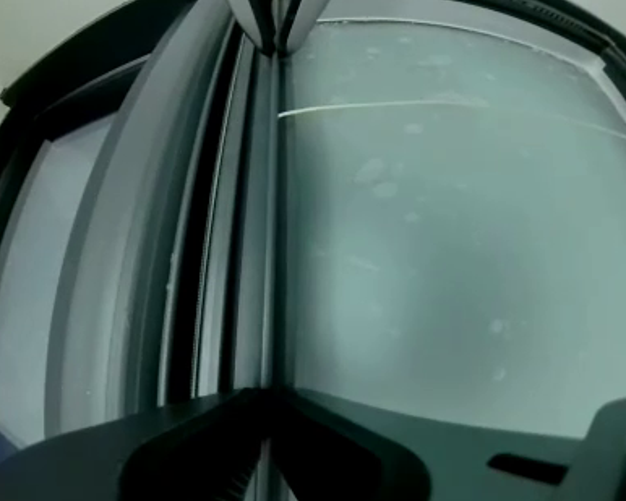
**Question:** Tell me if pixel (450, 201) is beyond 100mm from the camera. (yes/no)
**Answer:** Yes

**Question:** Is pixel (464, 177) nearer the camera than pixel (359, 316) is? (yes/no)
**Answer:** No

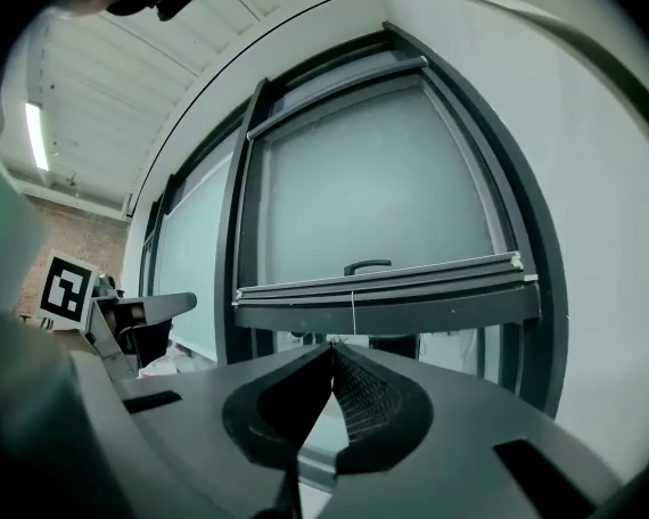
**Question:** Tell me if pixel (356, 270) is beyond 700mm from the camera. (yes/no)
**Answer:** No

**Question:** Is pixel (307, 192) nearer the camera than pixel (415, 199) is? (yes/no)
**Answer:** No

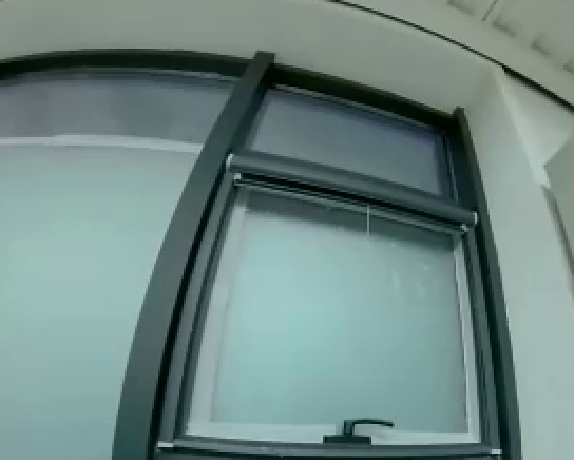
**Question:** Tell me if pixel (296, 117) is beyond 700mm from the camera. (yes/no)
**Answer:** Yes

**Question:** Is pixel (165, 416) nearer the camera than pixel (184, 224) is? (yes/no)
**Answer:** Yes

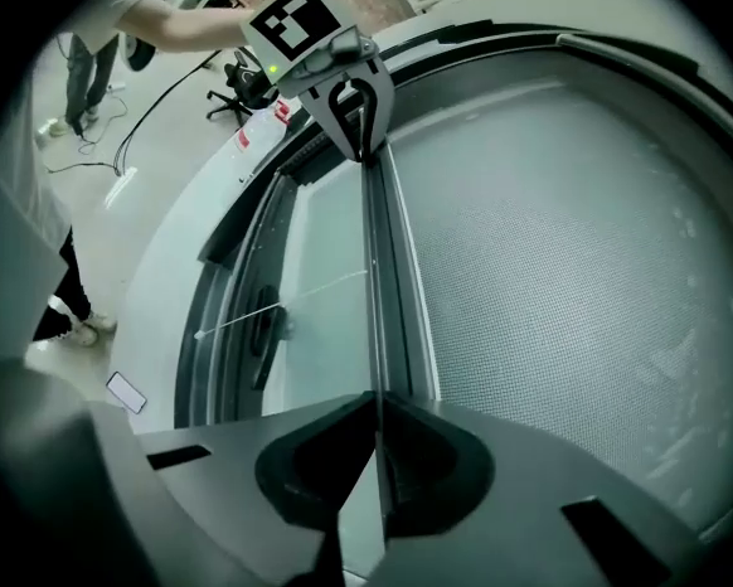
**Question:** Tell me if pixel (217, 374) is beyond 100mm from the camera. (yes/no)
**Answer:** Yes

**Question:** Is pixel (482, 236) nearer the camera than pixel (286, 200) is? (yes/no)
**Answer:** Yes

